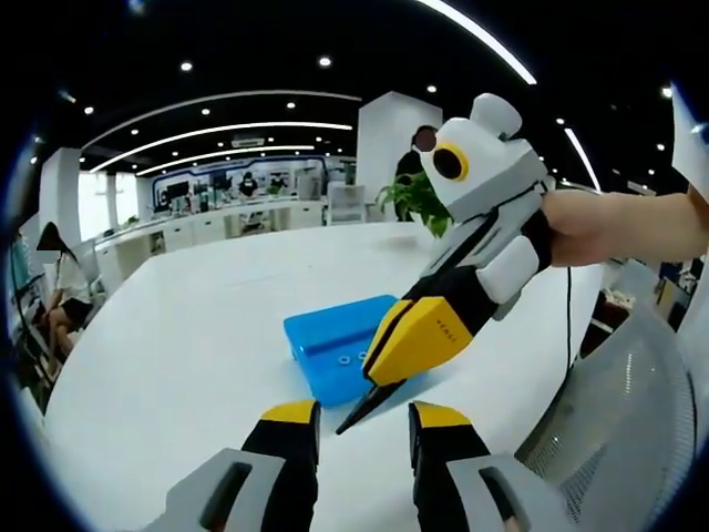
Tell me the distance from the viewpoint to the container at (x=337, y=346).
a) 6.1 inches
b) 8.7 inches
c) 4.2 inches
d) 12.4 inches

d) 12.4 inches

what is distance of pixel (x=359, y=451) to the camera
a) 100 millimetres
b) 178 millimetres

b) 178 millimetres

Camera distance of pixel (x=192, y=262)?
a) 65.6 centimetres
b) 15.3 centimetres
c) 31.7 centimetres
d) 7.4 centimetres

a) 65.6 centimetres

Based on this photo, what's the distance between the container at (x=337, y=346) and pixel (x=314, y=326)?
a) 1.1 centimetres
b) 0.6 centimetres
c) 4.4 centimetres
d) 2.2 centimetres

c) 4.4 centimetres

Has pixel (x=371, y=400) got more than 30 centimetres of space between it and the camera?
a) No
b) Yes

a) No

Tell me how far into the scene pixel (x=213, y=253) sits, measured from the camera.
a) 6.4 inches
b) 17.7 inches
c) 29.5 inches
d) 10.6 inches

c) 29.5 inches

